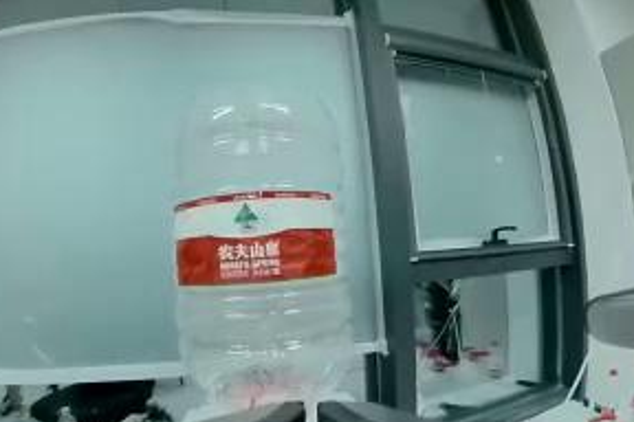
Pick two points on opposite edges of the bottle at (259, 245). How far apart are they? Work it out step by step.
Actual size ~ 19.6 cm
Edges: (176, 252), (341, 239)
Size in pixels = sqrt((341 - 176)**2 + (252 - 239)**2) = 166 px
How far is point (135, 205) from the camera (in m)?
0.932
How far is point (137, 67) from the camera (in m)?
0.956
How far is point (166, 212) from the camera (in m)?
0.950
